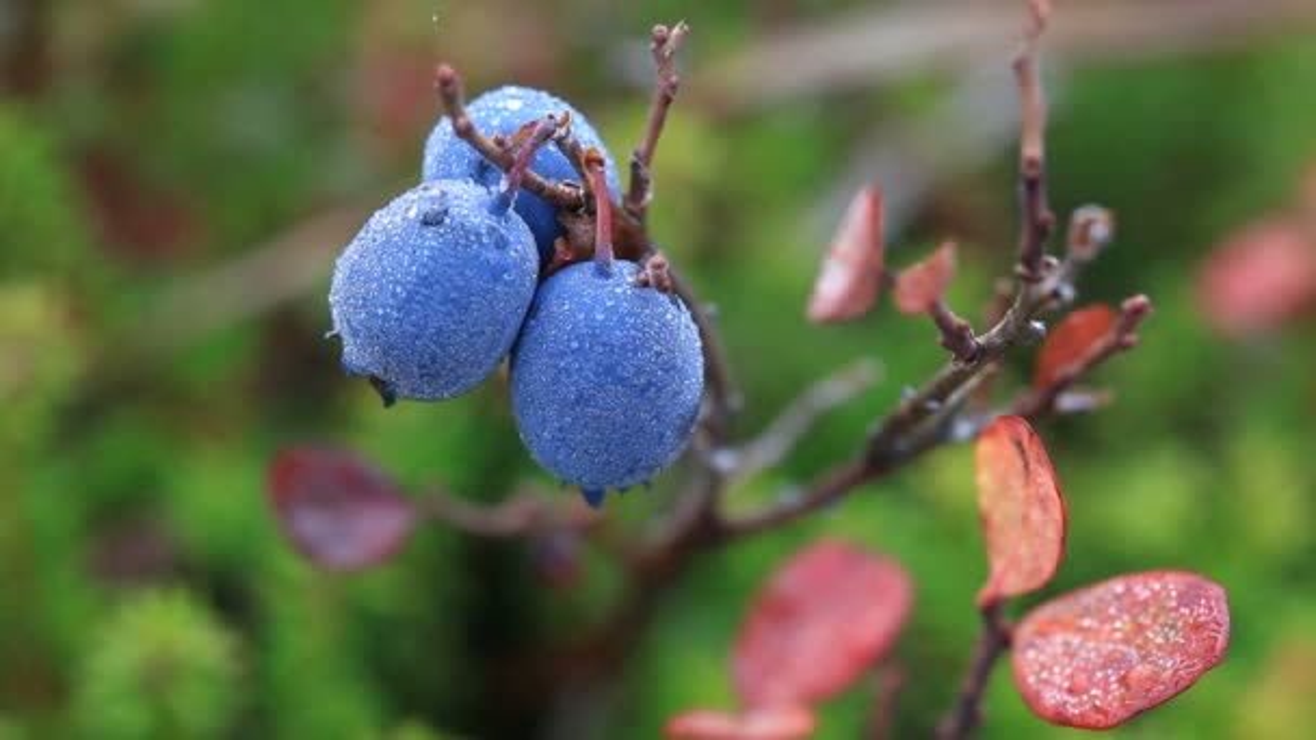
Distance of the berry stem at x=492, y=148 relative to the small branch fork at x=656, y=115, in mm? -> Approximately 11 mm.
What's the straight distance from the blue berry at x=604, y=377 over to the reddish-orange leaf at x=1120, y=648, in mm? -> I'd say 33 mm.
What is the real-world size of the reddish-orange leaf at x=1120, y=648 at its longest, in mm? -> It comes to about 12 mm.
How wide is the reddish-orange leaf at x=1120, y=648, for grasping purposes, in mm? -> 7 mm or so.
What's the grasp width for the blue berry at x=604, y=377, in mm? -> Roughly 9 mm.
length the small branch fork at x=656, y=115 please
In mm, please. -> About 10 mm.
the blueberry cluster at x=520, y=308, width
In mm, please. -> Maybe 19 mm.
